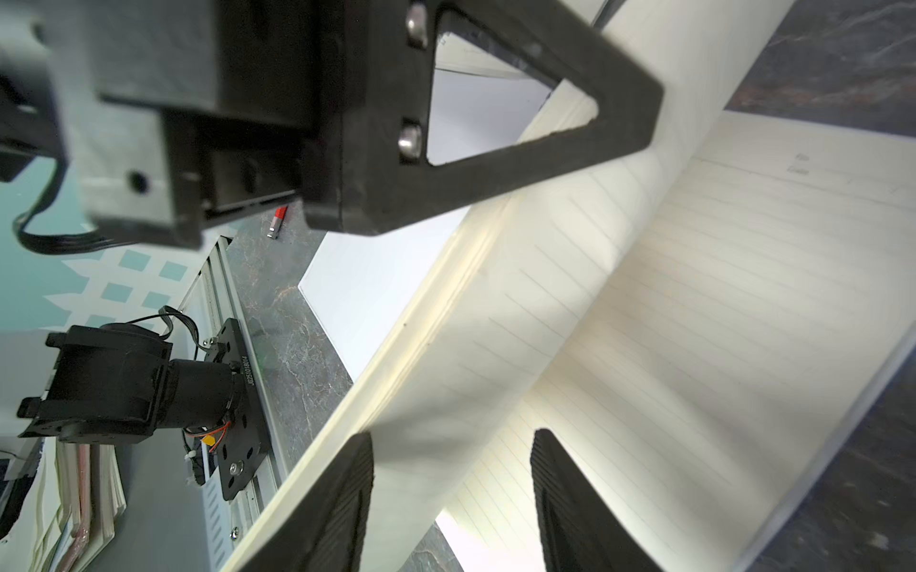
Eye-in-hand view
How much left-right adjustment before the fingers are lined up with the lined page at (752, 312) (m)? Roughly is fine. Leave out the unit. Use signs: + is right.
0.13
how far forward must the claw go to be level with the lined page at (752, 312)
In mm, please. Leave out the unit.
54
